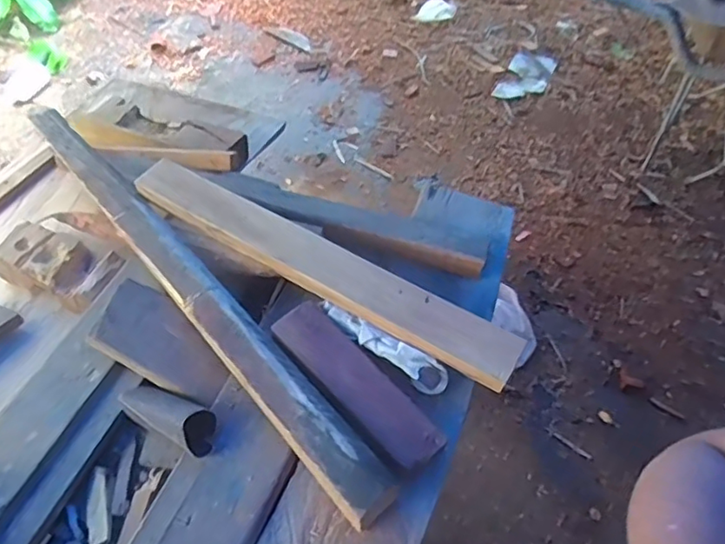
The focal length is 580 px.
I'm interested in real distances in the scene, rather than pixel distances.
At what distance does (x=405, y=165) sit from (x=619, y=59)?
1001 millimetres

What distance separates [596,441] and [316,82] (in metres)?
1.502

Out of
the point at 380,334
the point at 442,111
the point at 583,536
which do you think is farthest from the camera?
the point at 442,111

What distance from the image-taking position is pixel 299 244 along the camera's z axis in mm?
586

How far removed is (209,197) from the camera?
2.048 feet

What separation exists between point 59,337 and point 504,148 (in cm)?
153.9

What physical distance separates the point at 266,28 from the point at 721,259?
6.038 feet

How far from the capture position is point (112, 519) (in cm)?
48.9

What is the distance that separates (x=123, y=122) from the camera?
2.631 ft

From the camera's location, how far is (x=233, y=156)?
74.7 cm

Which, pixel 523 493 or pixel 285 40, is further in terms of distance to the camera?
pixel 285 40

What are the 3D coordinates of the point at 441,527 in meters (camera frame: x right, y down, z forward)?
(0.149, 0.485, 1.119)

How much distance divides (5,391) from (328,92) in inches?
66.48

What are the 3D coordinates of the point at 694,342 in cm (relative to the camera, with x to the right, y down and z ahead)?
(77.6, 16.6, 141.0)

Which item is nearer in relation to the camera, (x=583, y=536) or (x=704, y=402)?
(x=583, y=536)

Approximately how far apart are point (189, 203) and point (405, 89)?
1604 millimetres

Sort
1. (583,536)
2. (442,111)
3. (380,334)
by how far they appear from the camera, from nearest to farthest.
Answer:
(380,334) → (583,536) → (442,111)

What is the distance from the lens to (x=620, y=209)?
1.701m

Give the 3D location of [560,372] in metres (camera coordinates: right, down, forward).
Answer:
(0.446, 0.226, 1.342)

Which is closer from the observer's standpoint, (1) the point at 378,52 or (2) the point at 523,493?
(2) the point at 523,493

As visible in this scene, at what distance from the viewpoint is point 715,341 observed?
1.415 m

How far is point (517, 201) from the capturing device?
5.623 feet

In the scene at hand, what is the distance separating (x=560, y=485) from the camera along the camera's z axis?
3.840 feet
